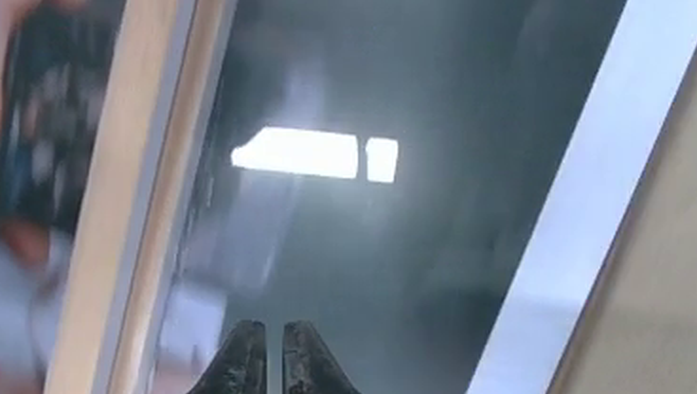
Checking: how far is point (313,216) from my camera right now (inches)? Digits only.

8.3

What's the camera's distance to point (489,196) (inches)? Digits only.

7.7

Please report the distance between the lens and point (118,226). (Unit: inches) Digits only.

8.1

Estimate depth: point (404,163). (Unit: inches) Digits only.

7.9

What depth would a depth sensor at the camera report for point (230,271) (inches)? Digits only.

8.6

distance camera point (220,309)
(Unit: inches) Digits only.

8.6

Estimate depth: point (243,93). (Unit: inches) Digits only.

8.5

